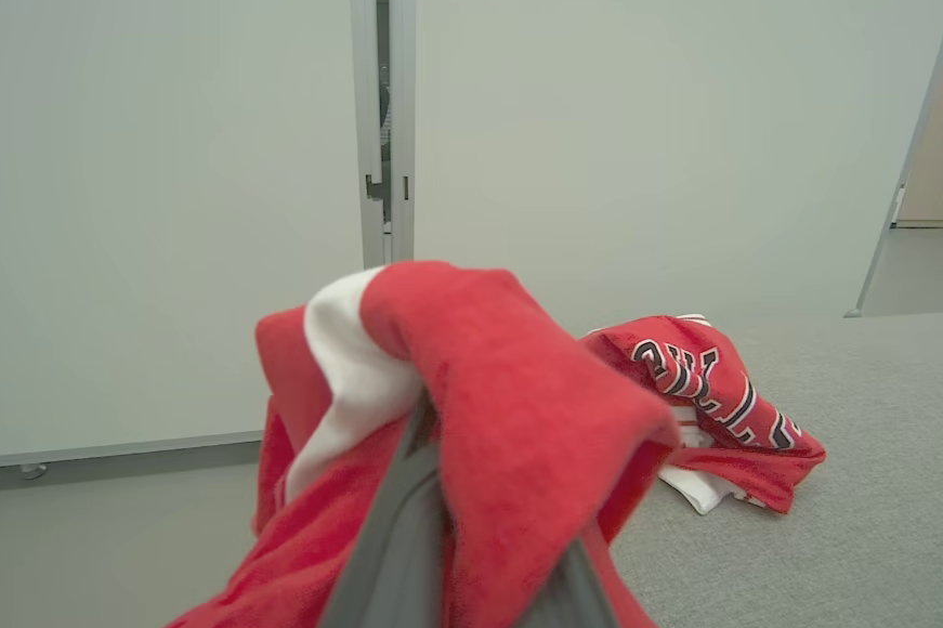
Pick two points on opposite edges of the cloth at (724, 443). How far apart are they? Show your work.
Actual size ≈ 15.5 cm
Edge pixels: (621, 325), (786, 513)
Size in pixels = √((786 − 621)² + (513 − 325)²) = 250 px
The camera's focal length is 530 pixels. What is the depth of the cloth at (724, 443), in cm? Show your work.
Depth = focal length × actual size / size in pixels = 530 × 15.5 / 250 = 32.9 cm
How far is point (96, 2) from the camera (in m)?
0.638
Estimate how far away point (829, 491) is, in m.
0.354
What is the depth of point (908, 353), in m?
0.552
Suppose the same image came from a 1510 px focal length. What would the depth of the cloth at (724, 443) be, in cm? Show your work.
Depth = focal length × actual size / size in pixels = 1510 × 15.5 / 250 = 93.6 cm
